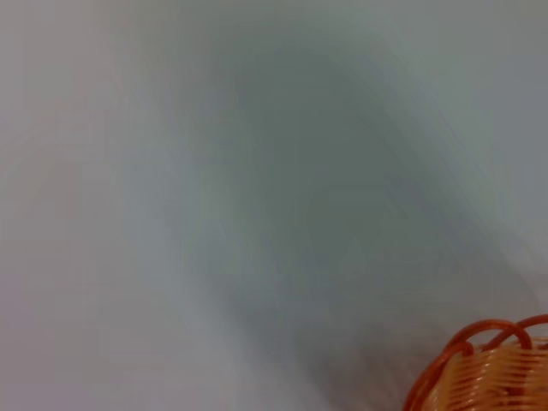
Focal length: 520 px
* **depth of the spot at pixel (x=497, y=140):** 0.278 m.
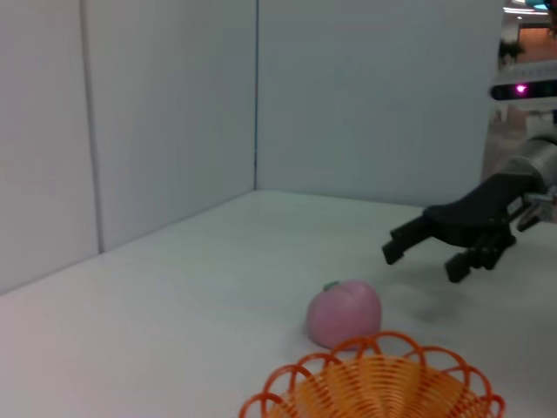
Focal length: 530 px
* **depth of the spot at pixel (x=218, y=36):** 0.748 m.
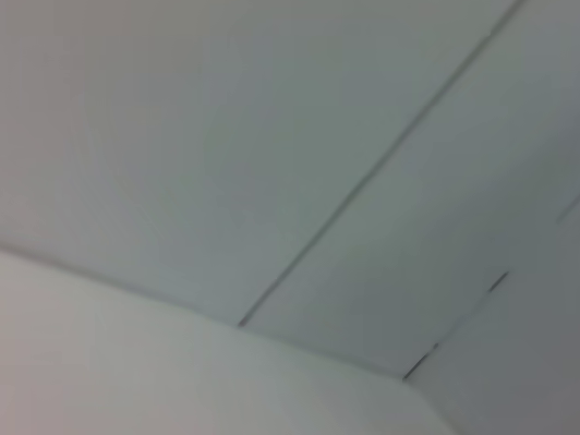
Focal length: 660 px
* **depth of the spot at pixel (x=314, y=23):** 0.464 m.
